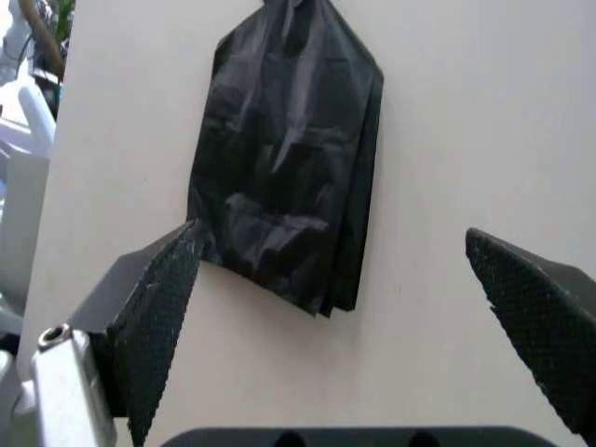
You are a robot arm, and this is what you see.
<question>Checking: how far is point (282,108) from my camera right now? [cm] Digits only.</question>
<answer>47.2</answer>
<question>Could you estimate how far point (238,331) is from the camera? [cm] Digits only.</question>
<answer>52.4</answer>
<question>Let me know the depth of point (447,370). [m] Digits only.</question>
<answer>0.420</answer>
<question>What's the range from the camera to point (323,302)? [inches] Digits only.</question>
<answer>16.5</answer>
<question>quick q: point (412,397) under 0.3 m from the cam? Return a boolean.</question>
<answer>false</answer>
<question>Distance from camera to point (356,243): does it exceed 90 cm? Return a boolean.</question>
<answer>false</answer>
